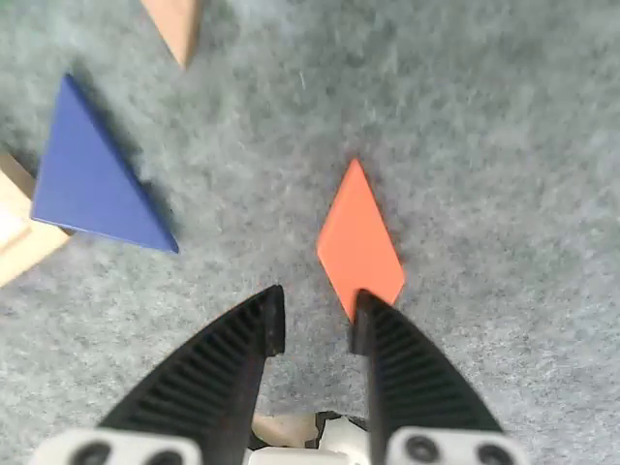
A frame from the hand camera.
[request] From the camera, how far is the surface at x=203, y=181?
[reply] 6.0 in
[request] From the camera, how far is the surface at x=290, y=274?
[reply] 6.6 in
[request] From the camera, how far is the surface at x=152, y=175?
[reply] 6.0 in
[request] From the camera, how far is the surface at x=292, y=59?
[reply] 5.2 in
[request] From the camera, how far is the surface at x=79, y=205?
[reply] 5.7 in
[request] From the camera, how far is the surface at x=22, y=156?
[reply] 6.0 in
